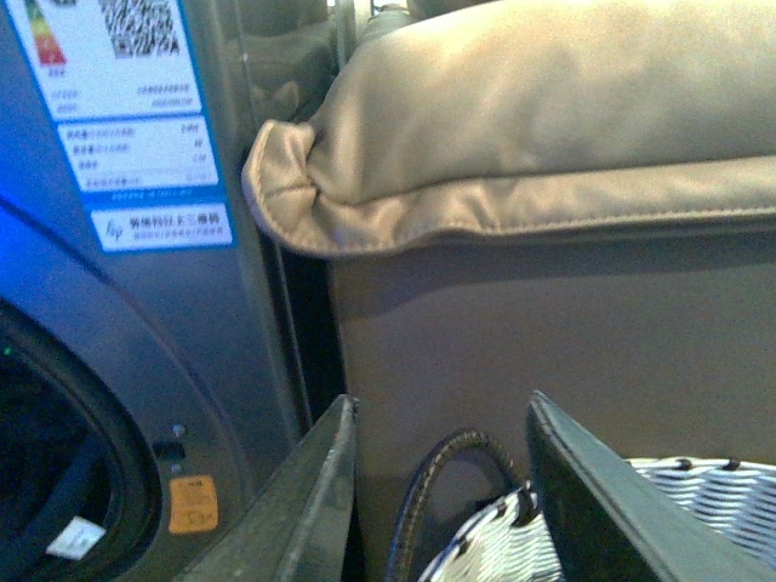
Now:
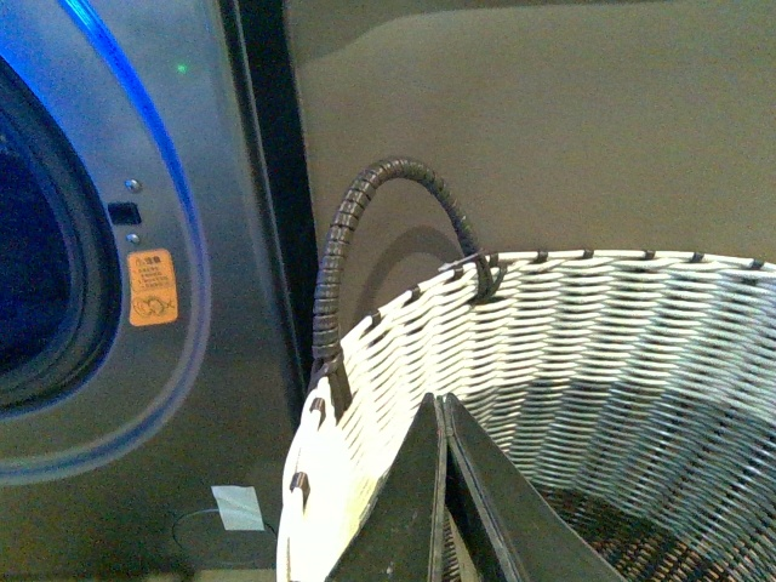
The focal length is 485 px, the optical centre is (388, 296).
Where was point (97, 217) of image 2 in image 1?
[142, 454]
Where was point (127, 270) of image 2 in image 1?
[169, 491]
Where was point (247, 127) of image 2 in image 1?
[294, 385]
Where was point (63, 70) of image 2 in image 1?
[116, 348]
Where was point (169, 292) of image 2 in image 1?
[210, 507]
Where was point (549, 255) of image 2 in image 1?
hidden
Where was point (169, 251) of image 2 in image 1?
[211, 477]
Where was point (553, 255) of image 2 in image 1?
hidden
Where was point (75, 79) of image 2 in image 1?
[127, 354]
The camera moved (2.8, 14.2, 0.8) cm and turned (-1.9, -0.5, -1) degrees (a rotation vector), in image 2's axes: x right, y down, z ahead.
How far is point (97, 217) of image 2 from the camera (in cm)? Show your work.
In image 1: (142, 454)
Lens distortion: small
Without the rotation = (142, 454) rotated by (1.9, 0.5, 1) degrees = (147, 432)
Disparity in y = 432 - 217 = 215 px
Pixels from centre = 432 - 296 = 136 px
Depth = (focal length * move down - pixels from centre * move ahead) / disparity = (485 * 14.2 - 136 * 0.8) / 215 = (6887 - 108.8) / 215 = 6778.2 / 215 = 31.5 cm
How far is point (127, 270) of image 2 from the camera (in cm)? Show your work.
In image 1: (169, 491)
Lens distortion: small
Without the rotation = (169, 491) rotated by (1.9, 0.5, 1) degrees = (174, 468)
Disparity in y = 468 - 270 = 198 px
Pixels from centre = 468 - 296 = 172 px
Depth = (focal length * move down - pixels from centre * move ahead) / disparity = (485 * 14.2 - 172 * 0.8) / 198 = (6887 - 137.6) / 198 = 6749.4 / 198 = 34.1 cm
